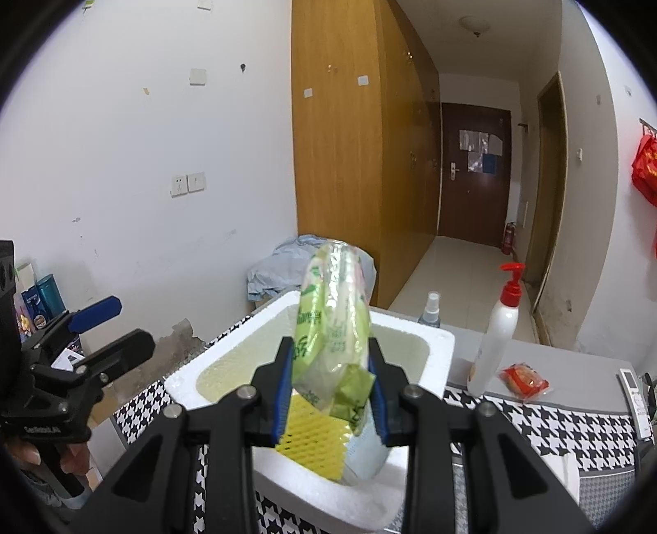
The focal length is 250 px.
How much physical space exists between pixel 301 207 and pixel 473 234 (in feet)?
9.40

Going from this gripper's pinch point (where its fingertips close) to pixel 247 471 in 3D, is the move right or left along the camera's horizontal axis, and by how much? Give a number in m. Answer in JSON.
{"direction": "left", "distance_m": 0.023}

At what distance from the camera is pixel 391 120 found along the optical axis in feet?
3.98

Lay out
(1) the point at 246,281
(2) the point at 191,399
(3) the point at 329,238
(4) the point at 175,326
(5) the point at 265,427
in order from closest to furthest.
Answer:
(5) the point at 265,427
(2) the point at 191,399
(4) the point at 175,326
(1) the point at 246,281
(3) the point at 329,238

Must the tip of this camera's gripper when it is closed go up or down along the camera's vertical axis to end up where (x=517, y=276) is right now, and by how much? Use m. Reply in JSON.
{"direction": "up", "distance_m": 0.041}

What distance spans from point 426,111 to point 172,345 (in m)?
2.79

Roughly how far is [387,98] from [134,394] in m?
2.00

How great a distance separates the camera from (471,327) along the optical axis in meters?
1.59

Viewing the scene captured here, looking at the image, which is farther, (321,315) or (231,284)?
(231,284)

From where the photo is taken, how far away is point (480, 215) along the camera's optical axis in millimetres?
3101

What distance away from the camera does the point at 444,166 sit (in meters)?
3.11

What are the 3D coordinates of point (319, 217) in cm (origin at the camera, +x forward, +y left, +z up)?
(155.8, 6.0, 39.4)

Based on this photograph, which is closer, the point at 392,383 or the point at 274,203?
the point at 392,383

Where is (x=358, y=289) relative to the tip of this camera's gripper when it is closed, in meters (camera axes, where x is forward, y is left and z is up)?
(-0.014, -0.012, 0.032)

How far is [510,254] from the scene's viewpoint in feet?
9.33

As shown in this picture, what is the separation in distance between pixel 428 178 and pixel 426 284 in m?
1.16

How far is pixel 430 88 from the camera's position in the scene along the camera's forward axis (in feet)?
6.76

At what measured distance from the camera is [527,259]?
2072 mm

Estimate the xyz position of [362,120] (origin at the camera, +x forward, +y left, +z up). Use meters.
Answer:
(1.157, -0.179, 0.855)

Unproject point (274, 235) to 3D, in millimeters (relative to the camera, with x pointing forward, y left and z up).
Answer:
(1509, 333, 273)

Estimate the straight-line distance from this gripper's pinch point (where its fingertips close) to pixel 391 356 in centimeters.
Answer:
11.4

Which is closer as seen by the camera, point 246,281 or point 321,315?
point 321,315

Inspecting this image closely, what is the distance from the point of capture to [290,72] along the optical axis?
119.6cm

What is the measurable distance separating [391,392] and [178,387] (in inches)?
6.09

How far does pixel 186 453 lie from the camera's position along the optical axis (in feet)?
0.18

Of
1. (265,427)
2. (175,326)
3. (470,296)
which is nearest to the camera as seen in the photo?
(265,427)

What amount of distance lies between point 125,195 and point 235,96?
28.87 inches
